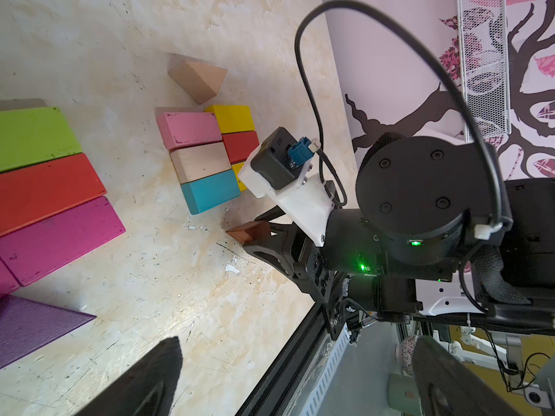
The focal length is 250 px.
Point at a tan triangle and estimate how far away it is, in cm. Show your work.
Location: (200, 78)
Opposite edges: (185, 90), (210, 65)
Size in pixels = sqrt((210 - 185)**2 + (90 - 65)**2) = 35 px
True size ~ 3.6 cm
Distance from the camera = focal length * true size / size in pixels = 250 * 3.6 / 35 = 25.7 cm
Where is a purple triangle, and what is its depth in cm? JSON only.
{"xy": [13, 337], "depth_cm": 12.6}
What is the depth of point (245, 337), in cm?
29.1
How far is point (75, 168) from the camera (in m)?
0.165
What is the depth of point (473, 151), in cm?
13.4
